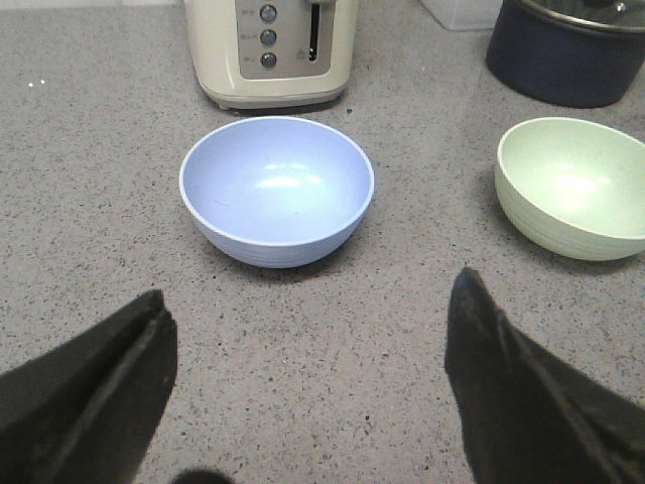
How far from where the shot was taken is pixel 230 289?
0.34m

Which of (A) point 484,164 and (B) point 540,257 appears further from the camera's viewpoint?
(A) point 484,164

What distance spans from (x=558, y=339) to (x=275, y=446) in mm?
195

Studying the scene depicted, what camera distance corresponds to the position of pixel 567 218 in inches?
15.83

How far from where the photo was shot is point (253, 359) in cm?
30.3

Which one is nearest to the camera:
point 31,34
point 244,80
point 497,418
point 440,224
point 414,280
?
point 497,418

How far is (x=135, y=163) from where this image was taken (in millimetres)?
421

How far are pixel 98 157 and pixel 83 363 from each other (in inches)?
15.21

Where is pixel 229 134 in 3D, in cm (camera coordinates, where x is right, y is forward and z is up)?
(-7.1, 37.5, 6.4)

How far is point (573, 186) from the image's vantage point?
0.42 m

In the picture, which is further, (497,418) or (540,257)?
(540,257)

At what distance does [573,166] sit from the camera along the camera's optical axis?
0.42 m

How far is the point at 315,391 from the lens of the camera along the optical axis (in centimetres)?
29.1

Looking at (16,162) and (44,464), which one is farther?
(16,162)

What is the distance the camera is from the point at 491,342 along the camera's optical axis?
0.09 metres

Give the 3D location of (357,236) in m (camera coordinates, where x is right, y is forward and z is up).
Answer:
(0.026, 0.381, -0.013)

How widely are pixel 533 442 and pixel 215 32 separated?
40.7 centimetres

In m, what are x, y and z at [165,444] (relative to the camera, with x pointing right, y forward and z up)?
(-0.084, 0.266, -0.120)

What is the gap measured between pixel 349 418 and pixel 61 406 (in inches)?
9.19

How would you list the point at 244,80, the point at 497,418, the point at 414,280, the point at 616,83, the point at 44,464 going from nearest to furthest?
the point at 44,464
the point at 497,418
the point at 414,280
the point at 244,80
the point at 616,83

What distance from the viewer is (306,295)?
0.34 metres

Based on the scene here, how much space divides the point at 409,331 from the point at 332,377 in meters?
0.06

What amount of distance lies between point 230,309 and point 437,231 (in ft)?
0.56
